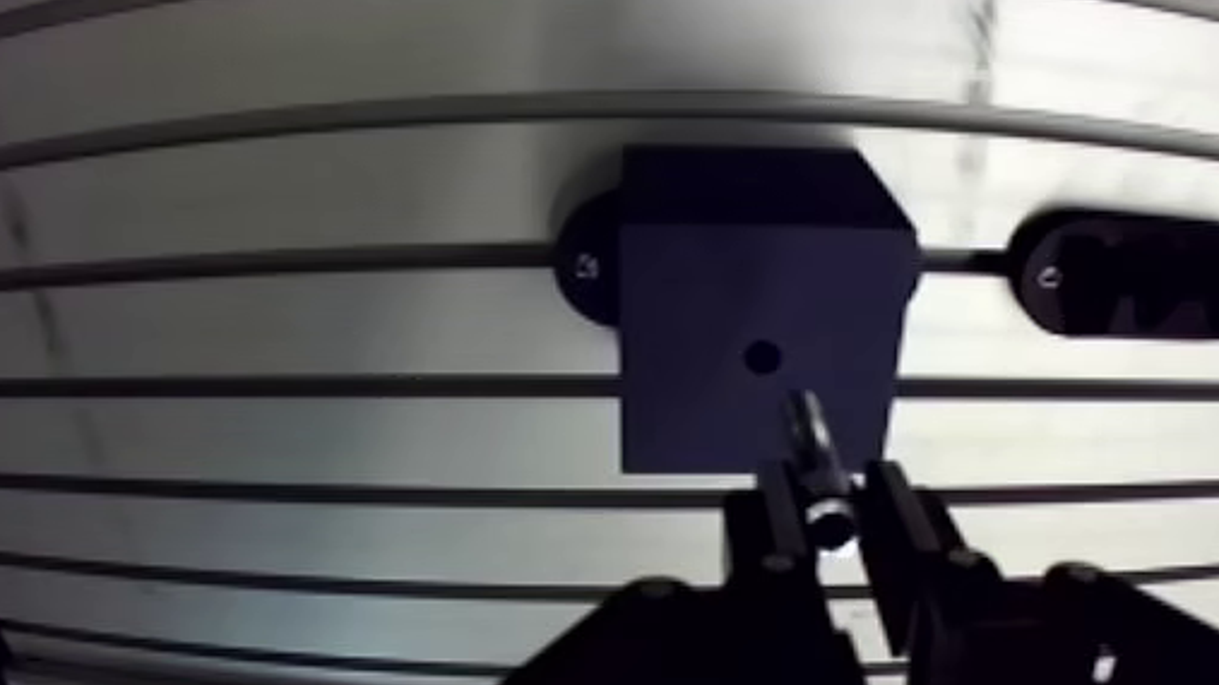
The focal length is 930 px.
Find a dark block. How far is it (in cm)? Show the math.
Position in the image: (770, 243)
Opposite edges: (621, 310), (905, 310)
Size in pixels = 905 - 621 = 284 px
True size: about 7.3 cm
Distance from the camera = focal length * true size / size in pixels = 930 * 7.3 / 284 = 23.9 cm
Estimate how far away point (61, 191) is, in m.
0.279
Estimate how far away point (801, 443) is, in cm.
19.4
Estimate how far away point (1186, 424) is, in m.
0.336
